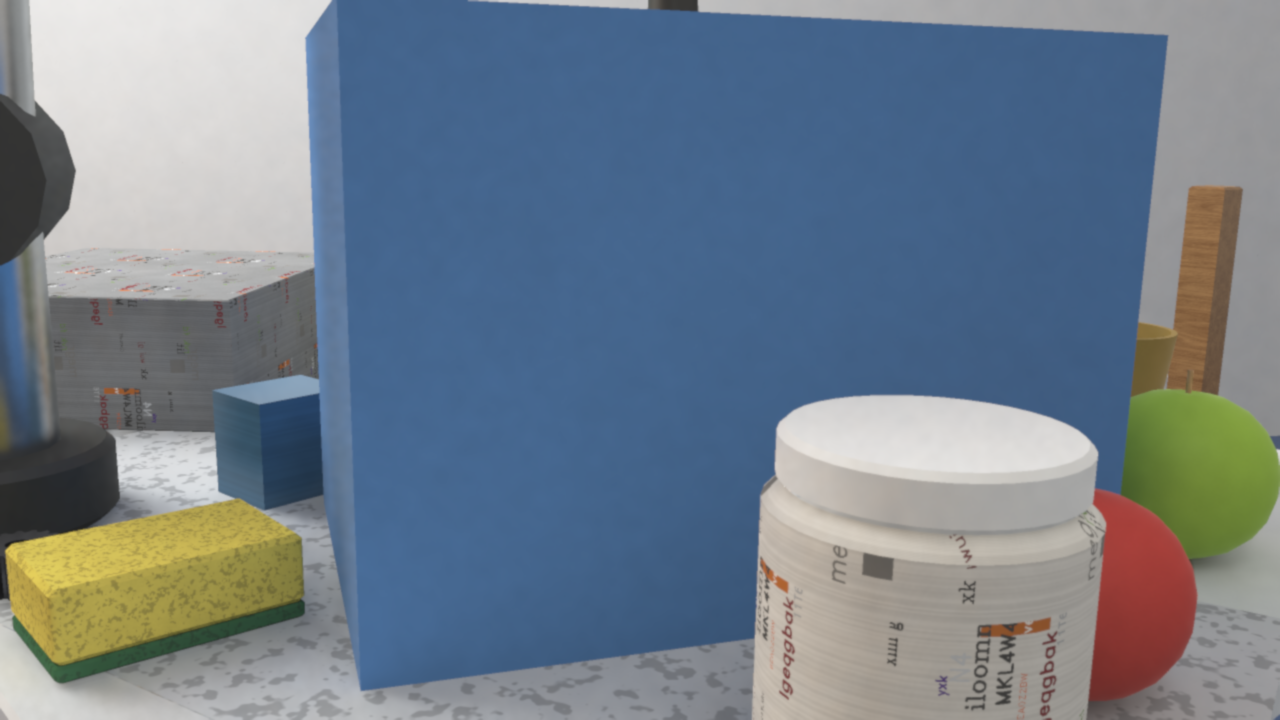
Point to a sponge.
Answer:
(152, 586)

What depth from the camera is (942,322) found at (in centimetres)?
42.3

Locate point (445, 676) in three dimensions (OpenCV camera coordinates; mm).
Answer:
(-65, 106, 388)

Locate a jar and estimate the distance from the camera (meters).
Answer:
(926, 564), 0.261 meters

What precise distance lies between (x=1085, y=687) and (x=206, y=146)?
2.693 meters

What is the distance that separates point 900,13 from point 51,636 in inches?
111.16

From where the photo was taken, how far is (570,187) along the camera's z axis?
0.369 metres

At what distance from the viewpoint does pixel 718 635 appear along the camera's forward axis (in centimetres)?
41.9

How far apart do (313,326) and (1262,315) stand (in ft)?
10.291

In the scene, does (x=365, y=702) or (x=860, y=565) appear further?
(x=365, y=702)

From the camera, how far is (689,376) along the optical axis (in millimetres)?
395

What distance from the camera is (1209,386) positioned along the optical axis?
1919mm

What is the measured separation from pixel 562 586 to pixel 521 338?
8.8 cm

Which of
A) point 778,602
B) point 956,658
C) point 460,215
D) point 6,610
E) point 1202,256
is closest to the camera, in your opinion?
point 956,658

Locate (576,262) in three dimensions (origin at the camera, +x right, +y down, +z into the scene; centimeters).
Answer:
(-2.1, -3.2, 37.4)

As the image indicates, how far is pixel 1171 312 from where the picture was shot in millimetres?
3198

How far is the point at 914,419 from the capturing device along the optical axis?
308mm

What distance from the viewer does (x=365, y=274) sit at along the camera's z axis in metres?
0.354

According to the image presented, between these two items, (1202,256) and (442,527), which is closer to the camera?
(442,527)
